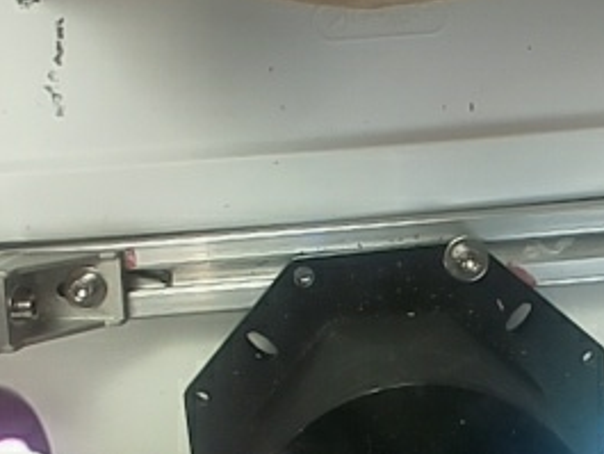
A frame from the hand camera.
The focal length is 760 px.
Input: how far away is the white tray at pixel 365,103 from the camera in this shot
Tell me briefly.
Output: Roughly 0.286m from the viewpoint.
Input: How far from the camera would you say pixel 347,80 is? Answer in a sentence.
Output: Its depth is about 0.285m.
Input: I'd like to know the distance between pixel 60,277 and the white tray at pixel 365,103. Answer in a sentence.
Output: It's about 0.138m.
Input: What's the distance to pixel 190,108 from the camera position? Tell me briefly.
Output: Depth: 0.291m.
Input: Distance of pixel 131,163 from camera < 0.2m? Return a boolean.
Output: False
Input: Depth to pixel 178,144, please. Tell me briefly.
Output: About 0.294m from the camera.
